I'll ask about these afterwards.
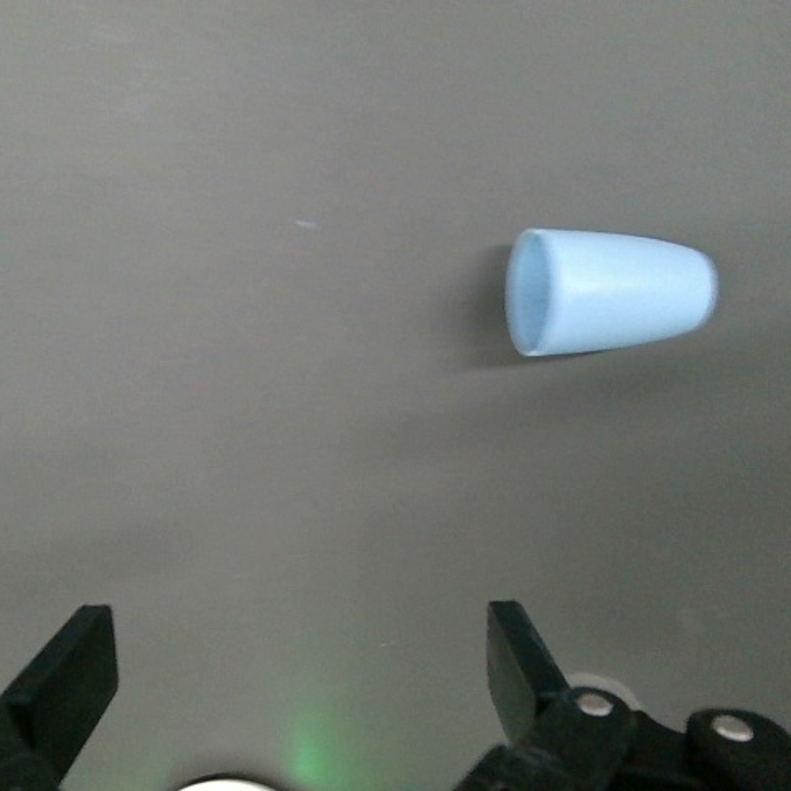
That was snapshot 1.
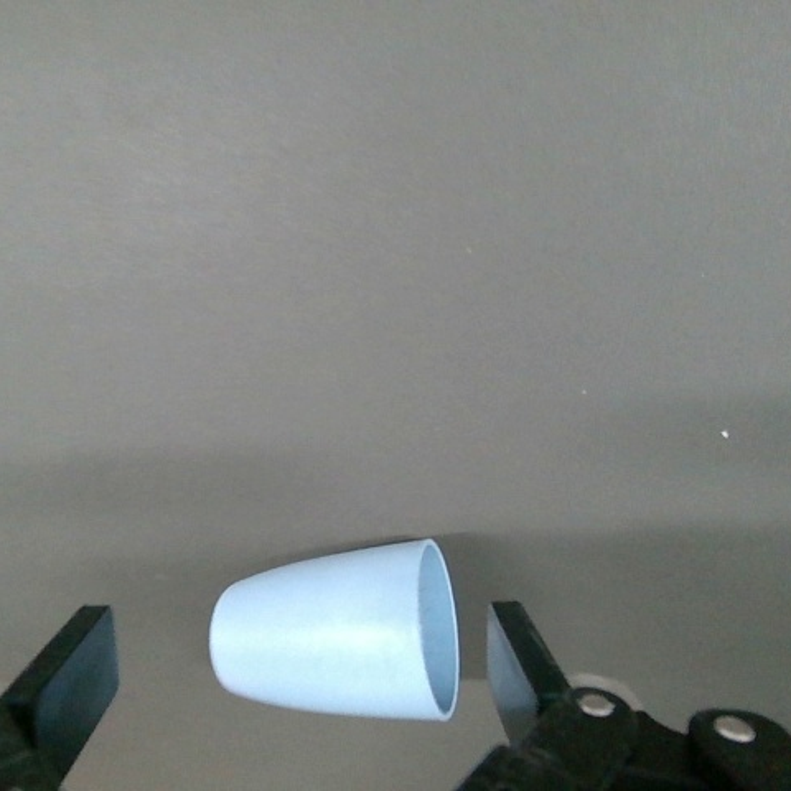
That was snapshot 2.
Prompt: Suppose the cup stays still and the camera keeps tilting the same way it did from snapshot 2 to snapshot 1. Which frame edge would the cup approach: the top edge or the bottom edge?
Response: The top edge.

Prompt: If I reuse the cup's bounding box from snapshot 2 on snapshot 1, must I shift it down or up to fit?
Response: Up.

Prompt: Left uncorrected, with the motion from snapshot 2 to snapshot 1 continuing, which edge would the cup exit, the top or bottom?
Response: Top.

